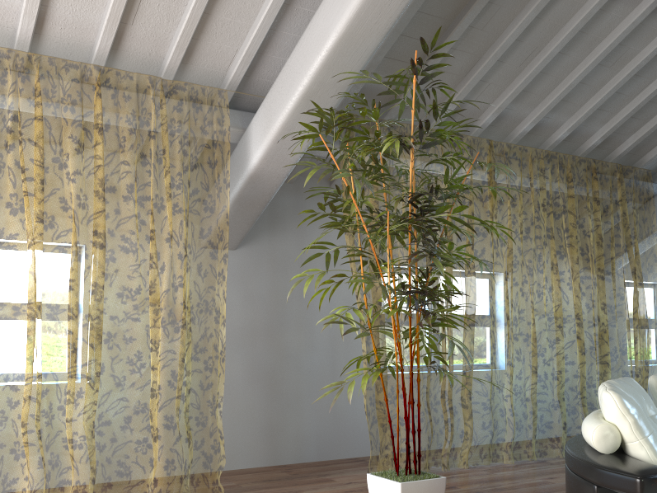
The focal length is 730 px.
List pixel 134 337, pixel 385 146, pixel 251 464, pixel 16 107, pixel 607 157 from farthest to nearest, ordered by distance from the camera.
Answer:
pixel 134 337 > pixel 16 107 > pixel 607 157 > pixel 251 464 > pixel 385 146

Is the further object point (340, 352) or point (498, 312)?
point (498, 312)

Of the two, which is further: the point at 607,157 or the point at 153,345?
the point at 153,345

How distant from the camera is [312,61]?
414cm

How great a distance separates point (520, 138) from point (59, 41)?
3670mm

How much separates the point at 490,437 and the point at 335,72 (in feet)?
21.2

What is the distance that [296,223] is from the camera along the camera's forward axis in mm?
5902

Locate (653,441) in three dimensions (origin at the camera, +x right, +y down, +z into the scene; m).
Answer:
(1.31, 0.79, 2.92)

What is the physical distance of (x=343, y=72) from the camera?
3973mm

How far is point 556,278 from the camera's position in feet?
46.8

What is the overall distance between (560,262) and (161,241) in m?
5.83

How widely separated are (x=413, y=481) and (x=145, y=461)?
722 centimetres

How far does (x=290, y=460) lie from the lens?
223 inches

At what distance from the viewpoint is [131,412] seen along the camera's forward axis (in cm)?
1021

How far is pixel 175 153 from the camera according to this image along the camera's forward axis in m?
10.8

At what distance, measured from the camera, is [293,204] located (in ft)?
19.4

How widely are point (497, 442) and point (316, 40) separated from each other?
22.3ft

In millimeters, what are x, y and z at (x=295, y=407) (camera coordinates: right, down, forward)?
(-260, 1269, 5722)

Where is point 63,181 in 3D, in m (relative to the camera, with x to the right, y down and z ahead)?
(-3.97, -0.97, 10.97)

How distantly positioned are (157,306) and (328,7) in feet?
42.4

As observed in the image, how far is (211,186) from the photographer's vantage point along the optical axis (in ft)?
35.4

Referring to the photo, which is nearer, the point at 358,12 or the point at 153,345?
the point at 358,12

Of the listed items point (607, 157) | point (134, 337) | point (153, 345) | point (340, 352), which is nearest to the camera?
point (340, 352)
